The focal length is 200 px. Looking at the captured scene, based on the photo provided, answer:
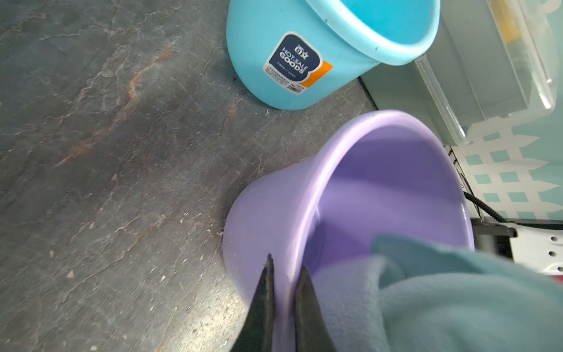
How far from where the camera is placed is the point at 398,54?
0.158 metres

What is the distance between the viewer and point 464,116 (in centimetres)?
33.4

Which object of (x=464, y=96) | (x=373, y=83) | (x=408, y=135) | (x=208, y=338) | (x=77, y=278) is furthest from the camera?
(x=373, y=83)

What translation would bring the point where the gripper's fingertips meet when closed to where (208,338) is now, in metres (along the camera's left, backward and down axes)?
(0.086, -0.130, 0.129)

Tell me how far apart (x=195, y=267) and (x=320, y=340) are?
0.220 metres

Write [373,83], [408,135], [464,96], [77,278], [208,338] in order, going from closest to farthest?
1. [408,135]
2. [77,278]
3. [208,338]
4. [464,96]
5. [373,83]

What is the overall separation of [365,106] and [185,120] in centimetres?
34.2

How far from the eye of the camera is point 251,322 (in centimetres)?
5.8

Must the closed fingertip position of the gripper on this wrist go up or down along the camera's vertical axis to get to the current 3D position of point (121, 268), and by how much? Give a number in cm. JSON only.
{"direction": "down", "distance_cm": 4.2}

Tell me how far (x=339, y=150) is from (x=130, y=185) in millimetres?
230

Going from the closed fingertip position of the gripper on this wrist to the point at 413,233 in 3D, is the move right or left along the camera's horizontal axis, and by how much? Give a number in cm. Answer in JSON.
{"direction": "right", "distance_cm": 11.7}

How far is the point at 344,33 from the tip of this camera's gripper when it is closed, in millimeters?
156

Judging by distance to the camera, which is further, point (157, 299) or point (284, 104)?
point (284, 104)

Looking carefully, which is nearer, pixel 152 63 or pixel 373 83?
pixel 152 63

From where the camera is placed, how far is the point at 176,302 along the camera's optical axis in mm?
216

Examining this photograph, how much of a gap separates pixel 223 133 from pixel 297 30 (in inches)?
6.01

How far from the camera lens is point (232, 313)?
0.790ft

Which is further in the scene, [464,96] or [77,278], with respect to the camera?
[464,96]

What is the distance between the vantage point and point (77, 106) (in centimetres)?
20.2

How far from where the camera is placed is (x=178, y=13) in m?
0.263

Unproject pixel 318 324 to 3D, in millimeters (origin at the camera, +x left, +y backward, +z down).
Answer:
(-10, -57, 42)

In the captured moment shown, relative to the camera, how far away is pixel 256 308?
62mm

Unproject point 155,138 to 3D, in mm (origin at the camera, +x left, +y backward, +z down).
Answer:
(150, -230, -35)

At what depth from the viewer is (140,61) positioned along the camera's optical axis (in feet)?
0.768

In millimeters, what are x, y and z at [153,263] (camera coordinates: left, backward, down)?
(141, -212, 93)

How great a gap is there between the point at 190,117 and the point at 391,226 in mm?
258

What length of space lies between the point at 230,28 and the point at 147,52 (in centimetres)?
10.5
